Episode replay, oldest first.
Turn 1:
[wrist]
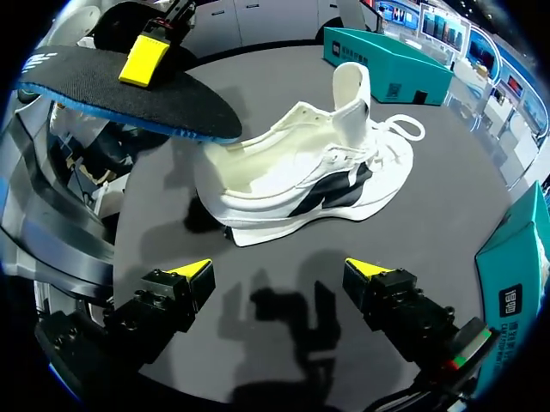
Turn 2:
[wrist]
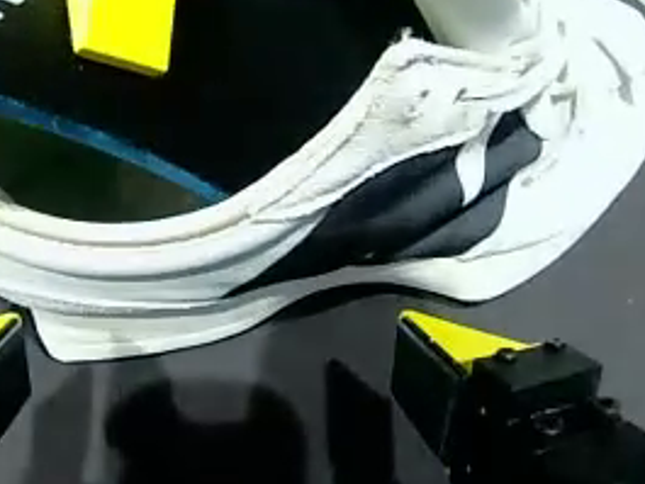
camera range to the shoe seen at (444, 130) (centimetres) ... 10.8
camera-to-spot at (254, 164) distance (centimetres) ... 10.8
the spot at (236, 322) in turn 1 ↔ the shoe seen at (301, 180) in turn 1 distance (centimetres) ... 17.3
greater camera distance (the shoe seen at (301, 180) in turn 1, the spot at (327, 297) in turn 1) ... spot at (327, 297) in turn 1
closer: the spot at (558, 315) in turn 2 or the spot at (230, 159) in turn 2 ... spot at (230, 159) in turn 2
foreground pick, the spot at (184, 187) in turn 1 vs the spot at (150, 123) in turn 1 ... spot at (150, 123) in turn 1
